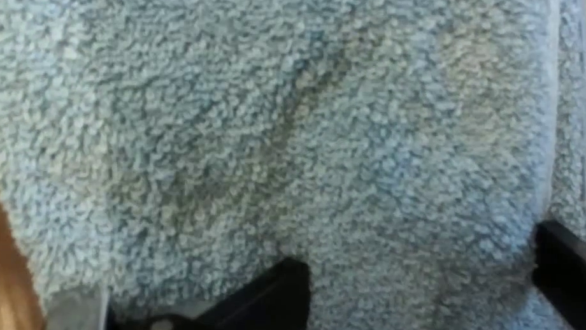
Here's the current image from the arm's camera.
Say whether the light blue-grey towel at [301, 105] is located less than 10 centimeters from the camera that shot this. Write 1 for yes and 0 for no.
Answer: 0
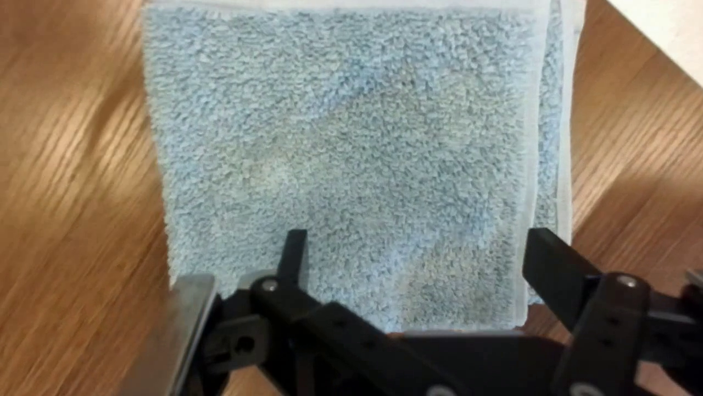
Say whether the towel at [351, 154] is located less than 8 centimeters from the camera that shot this. Write 1 for yes and 0 for no.
Answer: 0
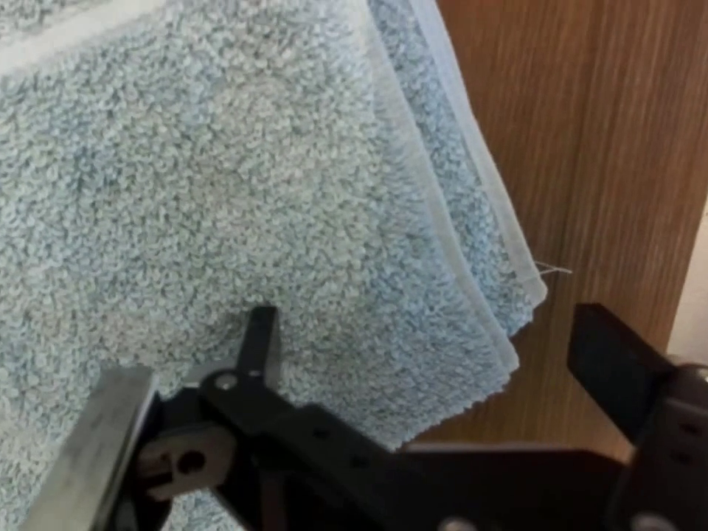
Say whether the towel at [197, 206] is located less than 30 centimeters from the camera that shot this. Write 1 for yes and 0 for no.
Answer: 1
